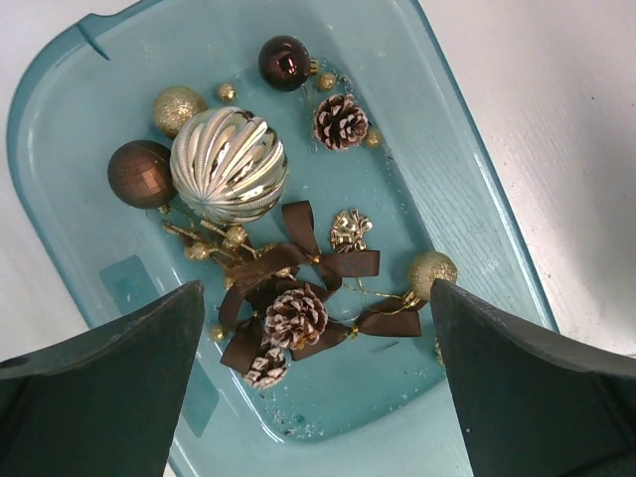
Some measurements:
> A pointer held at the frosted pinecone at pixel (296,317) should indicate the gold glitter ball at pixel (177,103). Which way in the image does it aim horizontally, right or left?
left
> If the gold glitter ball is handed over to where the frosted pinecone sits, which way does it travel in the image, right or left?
right
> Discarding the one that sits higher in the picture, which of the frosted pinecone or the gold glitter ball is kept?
the frosted pinecone
